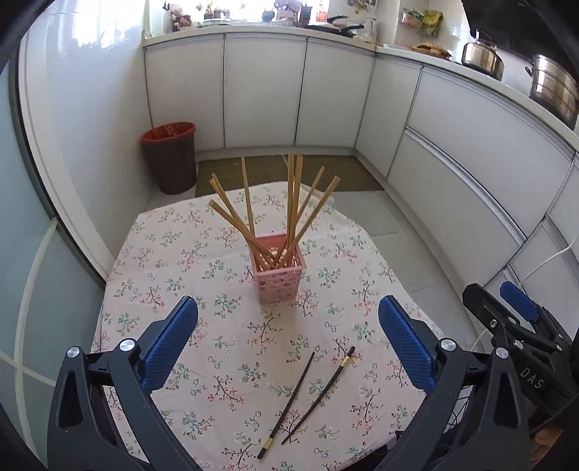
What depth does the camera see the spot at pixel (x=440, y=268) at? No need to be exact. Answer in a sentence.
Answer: The estimated depth of the spot at pixel (x=440, y=268) from the camera is 32 inches.
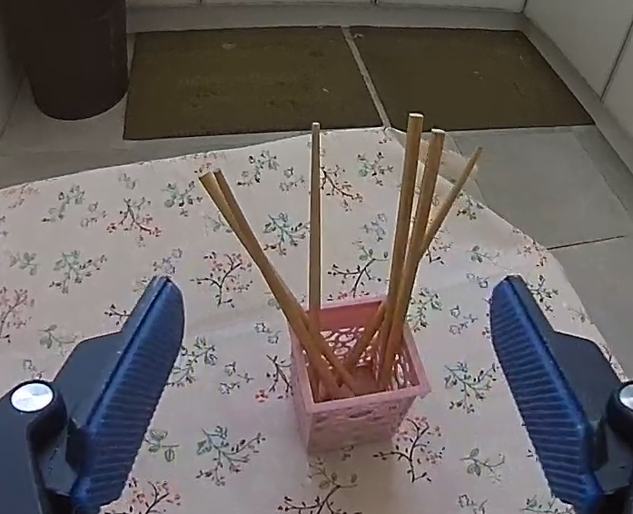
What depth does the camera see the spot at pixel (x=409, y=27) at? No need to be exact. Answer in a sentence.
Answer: The estimated depth of the spot at pixel (x=409, y=27) from the camera is 51 inches.
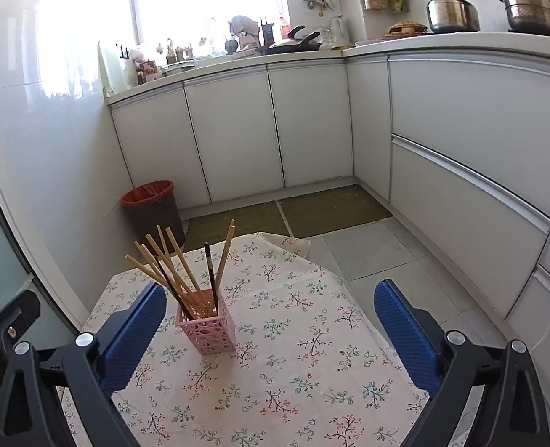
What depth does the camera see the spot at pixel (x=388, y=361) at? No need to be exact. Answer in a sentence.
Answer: The estimated depth of the spot at pixel (x=388, y=361) from the camera is 14 inches.
